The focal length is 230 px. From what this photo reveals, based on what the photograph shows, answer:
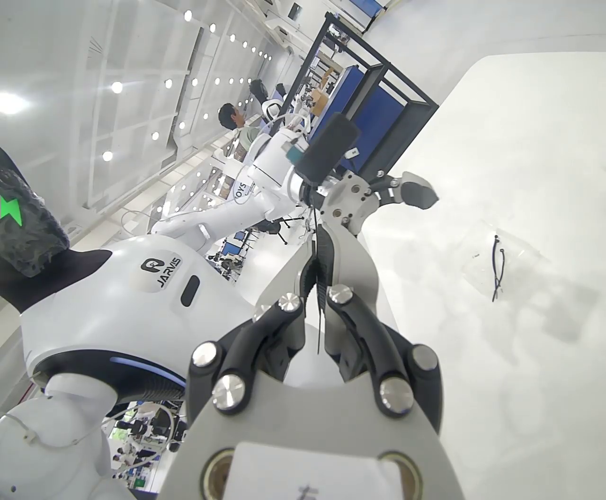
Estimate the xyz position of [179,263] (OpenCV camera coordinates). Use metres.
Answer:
(-0.255, 0.046, 0.421)

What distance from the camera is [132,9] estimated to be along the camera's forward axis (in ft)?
8.512

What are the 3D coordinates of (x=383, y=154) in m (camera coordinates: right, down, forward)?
(0.474, -0.571, 1.526)

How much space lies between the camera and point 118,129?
3517 millimetres

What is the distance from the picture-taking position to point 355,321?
0.078 metres

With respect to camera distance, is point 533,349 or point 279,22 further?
point 279,22

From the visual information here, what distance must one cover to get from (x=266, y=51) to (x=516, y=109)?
702.3 cm

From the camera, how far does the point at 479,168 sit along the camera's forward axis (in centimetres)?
45.9

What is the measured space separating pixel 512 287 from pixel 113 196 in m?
5.757

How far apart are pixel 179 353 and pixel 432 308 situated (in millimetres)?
449

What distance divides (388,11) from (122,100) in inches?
220.98

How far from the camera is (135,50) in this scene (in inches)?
118.66

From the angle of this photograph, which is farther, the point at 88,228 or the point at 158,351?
the point at 88,228

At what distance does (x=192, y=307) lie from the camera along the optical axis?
401 mm

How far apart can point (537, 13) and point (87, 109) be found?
4.868 m

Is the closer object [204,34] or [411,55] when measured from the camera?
[411,55]

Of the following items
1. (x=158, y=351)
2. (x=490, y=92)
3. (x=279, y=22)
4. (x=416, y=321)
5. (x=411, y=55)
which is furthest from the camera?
(x=279, y=22)

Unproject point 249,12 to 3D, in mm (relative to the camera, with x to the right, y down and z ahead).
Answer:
(-1485, -5168, 4827)

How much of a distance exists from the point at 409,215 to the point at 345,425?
23.51 inches

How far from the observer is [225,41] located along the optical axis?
4801mm

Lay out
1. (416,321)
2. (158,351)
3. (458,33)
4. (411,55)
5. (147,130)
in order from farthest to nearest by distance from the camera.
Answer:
1. (147,130)
2. (411,55)
3. (458,33)
4. (416,321)
5. (158,351)

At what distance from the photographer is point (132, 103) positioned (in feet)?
11.570

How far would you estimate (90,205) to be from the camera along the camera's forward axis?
3.722m
